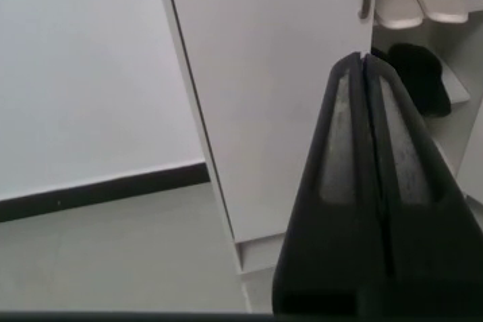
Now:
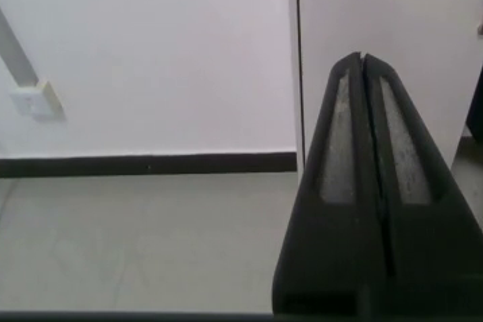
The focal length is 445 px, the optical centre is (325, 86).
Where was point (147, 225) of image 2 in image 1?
[64, 264]
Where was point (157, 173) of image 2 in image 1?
[68, 207]
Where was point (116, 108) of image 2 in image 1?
[8, 146]
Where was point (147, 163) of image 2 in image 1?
[55, 199]
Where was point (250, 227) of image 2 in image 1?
[177, 244]
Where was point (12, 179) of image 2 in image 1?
out of view
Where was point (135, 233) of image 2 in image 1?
[51, 276]
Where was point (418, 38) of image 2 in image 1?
[303, 30]
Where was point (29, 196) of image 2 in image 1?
out of view
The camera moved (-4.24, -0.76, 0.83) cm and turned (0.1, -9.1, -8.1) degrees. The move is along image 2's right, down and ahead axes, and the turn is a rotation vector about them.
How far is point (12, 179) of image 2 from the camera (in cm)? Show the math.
Match in image 1: out of view, so can't triangulate
Depth by eye ≈ 105.9 cm
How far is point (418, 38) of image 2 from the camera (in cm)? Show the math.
Match in image 1: (303, 30)
Lens distortion: small
Without the rotation = (303, 30) rotated by (-0.1, 9.1, 8.1) degrees = (382, 33)
Shift in x = 382 − 418 = -36 px
Pixels from centre = 382 − 325 = 57 px
Depth = (focal length × move right − pixels from centre × move ahead) / shift = (445 × (-4.24) − 57 × 0.83) / (-36) = (-1886.8 − 47.31) / (-36) = -1934.11 / (-36) = 53.7 cm
